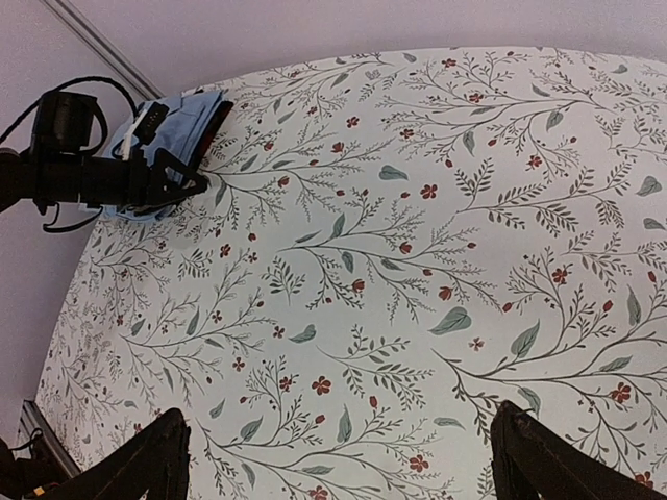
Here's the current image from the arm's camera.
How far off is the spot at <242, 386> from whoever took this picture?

317 mm

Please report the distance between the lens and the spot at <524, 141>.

302 mm

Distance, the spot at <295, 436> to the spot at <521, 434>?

246 mm

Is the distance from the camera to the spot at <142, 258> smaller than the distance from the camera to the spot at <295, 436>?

No

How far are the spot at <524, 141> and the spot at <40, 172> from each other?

500 mm

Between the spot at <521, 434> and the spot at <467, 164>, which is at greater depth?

The spot at <467, 164>

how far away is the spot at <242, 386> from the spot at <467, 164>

304 mm

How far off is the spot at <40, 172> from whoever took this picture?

282 mm

